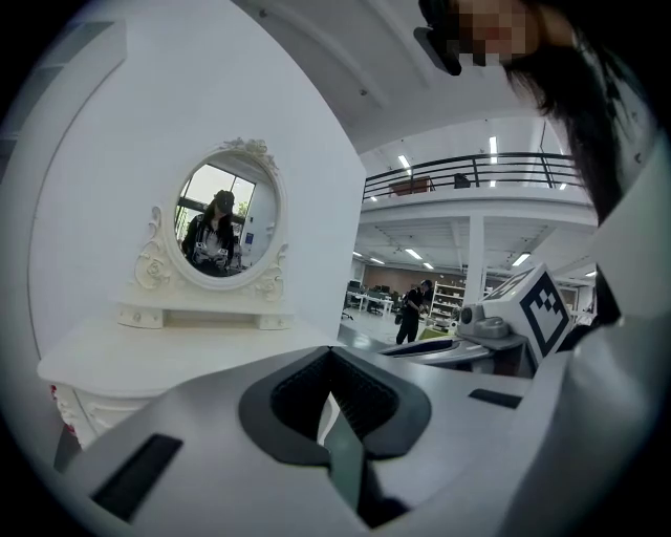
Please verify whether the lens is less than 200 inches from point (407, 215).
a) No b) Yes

b)

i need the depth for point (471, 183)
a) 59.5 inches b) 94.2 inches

b)

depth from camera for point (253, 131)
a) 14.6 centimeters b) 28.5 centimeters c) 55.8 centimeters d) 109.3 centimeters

c)

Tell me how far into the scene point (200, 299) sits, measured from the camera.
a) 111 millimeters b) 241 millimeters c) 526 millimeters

c)

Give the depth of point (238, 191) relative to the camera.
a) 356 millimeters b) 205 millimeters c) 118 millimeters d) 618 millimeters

d)

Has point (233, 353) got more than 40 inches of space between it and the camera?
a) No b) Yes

a)

